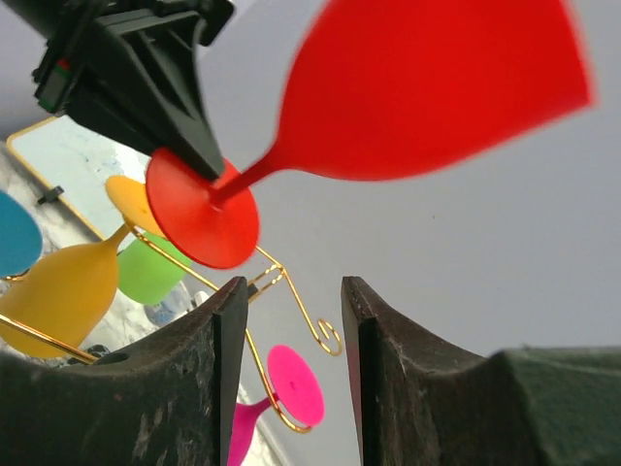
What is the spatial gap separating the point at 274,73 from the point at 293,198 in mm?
259

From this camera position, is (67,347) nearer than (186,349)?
No

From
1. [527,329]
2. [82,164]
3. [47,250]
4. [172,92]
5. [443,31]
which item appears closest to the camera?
[443,31]

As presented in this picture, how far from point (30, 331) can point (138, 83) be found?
13.5 cm

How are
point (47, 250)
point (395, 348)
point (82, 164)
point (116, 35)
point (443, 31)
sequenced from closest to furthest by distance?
point (395, 348) < point (443, 31) < point (116, 35) < point (47, 250) < point (82, 164)

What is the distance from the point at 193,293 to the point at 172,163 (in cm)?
66.0

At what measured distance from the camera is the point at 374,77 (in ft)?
0.45

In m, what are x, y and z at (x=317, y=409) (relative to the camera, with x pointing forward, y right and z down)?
(0.336, 0.005, 0.154)

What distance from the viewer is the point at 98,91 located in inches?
7.39

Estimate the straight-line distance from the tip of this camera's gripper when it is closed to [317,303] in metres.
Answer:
0.60

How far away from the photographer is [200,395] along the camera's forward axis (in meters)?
0.08

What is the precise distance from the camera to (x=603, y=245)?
1.949 ft

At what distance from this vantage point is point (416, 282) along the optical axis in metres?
0.68

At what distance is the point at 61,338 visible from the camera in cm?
34.4

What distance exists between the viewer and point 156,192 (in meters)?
0.18

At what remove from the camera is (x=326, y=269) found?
2.410 ft

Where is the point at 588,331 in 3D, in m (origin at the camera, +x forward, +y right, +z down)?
(0.599, 0.438, 0.153)

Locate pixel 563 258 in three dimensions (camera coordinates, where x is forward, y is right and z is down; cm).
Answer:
(61.1, 40.6, 3.9)

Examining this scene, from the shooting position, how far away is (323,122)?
0.505 feet

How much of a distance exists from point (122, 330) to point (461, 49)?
630 millimetres

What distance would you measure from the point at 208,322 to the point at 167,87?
151 millimetres

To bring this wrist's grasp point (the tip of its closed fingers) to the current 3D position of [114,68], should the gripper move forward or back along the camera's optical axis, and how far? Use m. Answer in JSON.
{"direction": "forward", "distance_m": 0.026}

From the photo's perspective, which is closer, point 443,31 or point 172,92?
point 443,31

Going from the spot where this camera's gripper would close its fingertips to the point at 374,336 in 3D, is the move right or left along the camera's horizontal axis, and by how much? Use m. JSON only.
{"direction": "right", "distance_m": 0.021}

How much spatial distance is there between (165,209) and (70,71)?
0.264 ft

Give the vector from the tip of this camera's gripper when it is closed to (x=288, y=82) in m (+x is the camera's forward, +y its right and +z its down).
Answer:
(0.005, -0.003, -0.080)

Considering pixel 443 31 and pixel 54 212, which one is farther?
pixel 54 212
